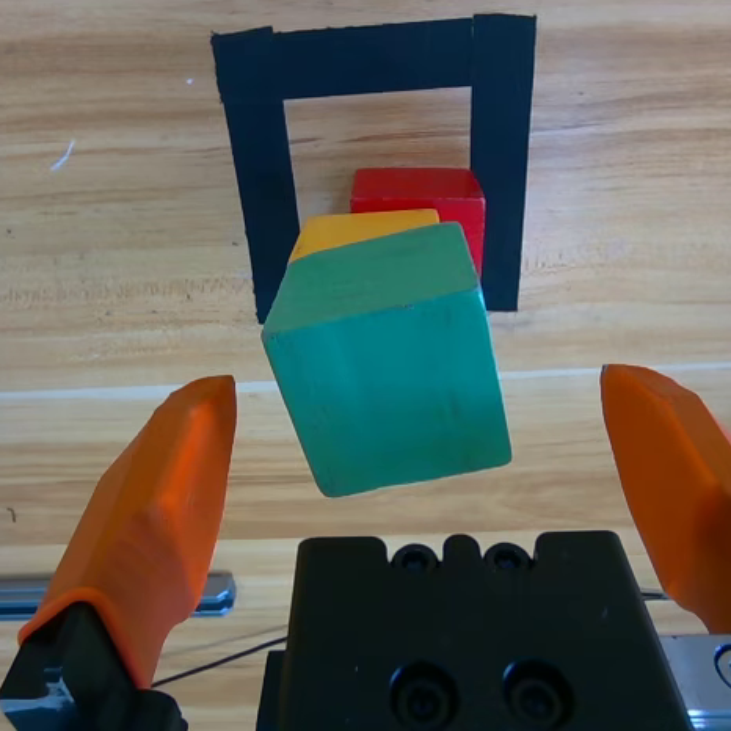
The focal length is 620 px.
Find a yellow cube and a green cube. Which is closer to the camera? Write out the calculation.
Yellow cube: pixel (352, 229), depth ≈ 15.5 cm
Green cube: pixel (392, 363), depth ≈ 11.4 cm
Comparison: 11.4 < 15.5
Closer: green cube
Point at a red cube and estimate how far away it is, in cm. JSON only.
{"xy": [422, 189], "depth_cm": 18.8}
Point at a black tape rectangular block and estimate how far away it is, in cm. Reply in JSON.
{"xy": [352, 55], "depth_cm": 19.6}
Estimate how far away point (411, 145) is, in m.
0.210
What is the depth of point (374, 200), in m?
0.181
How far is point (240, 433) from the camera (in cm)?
27.2
